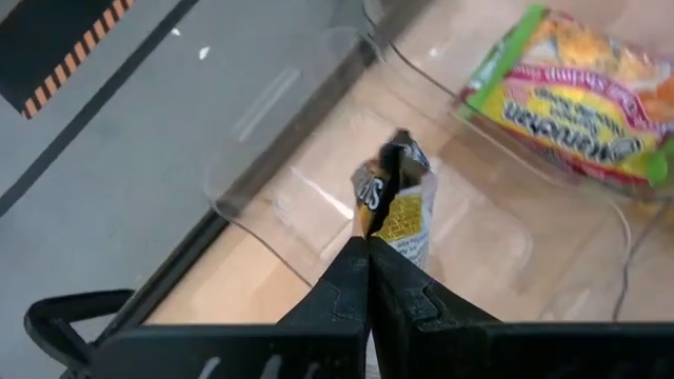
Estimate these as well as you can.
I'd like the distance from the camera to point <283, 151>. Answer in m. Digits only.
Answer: 0.345
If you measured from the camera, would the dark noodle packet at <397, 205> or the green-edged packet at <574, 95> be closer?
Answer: dark noodle packet
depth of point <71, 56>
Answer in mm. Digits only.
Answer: 1534
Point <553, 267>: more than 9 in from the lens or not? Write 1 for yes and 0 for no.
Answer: 1
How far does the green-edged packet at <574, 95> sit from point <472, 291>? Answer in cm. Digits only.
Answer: 17.9
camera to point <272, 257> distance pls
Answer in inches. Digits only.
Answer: 13.3
